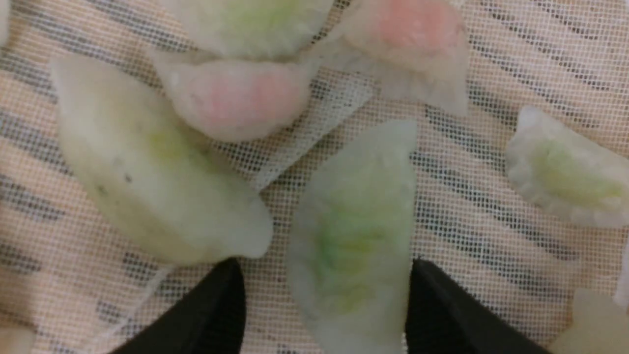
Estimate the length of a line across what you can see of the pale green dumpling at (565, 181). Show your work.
Actual size ≈ 2.4 cm
Endpoints: (548, 212), (589, 140)
Apparent size = √((589 − 548)² + (212 − 140)²) = 83 px
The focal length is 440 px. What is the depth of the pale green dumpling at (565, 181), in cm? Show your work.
Depth = focal length × actual size / apparent size = 440 × 2.4 / 83 = 12.7 cm
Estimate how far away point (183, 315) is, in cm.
8.6
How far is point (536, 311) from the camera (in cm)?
13.2
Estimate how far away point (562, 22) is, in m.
0.141
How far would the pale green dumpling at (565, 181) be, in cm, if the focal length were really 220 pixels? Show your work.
Depth = focal length × actual size / apparent size = 220 × 2.4 / 83 = 6.4 cm
